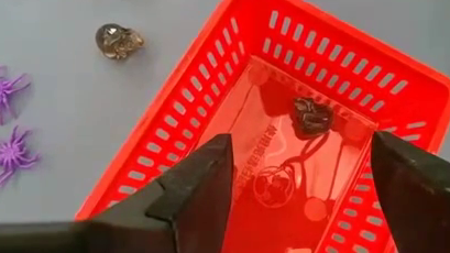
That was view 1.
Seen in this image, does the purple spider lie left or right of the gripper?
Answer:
left
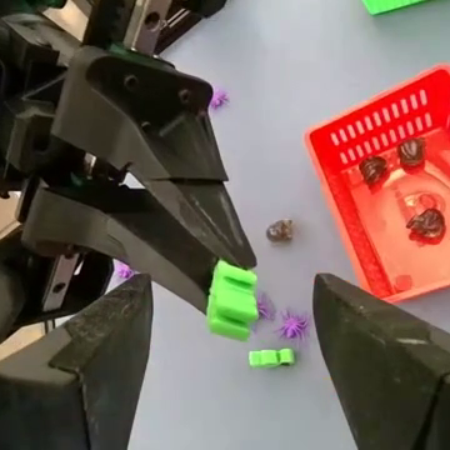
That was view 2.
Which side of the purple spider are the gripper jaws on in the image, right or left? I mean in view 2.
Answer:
left
